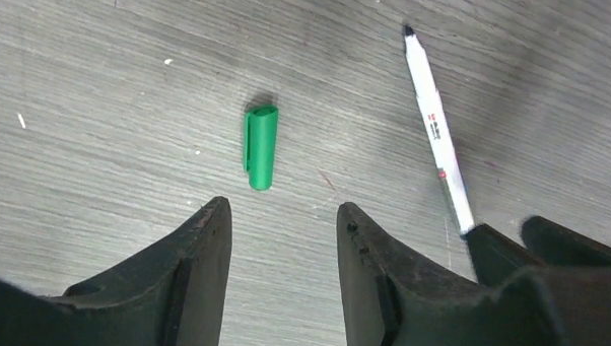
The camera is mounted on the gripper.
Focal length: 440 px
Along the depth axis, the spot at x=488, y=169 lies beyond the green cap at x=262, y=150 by 1.5 inches.
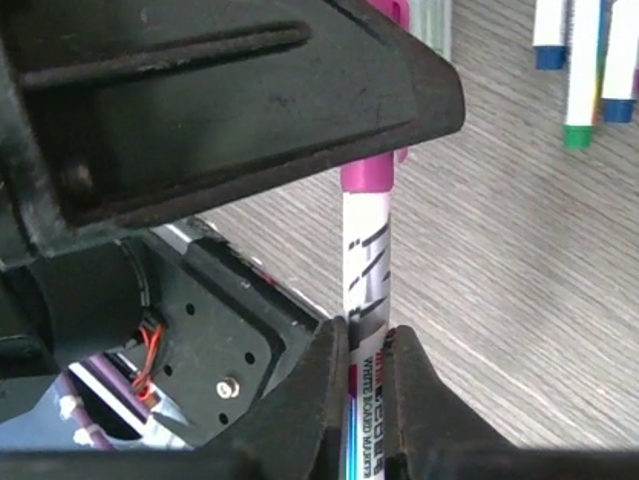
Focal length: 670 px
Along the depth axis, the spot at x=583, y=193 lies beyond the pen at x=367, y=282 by 3.7 inches.
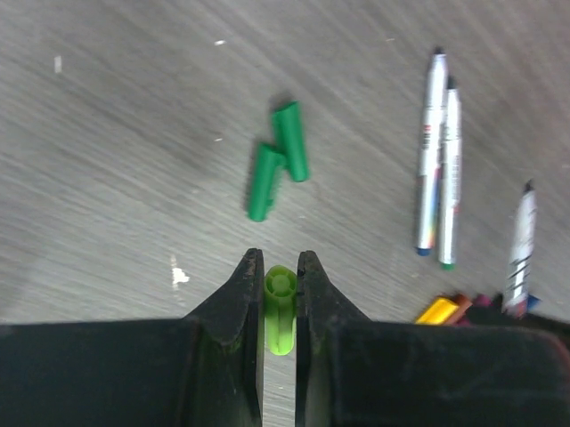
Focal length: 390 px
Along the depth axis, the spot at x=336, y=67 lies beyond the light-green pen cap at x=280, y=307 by 2.9 inches.
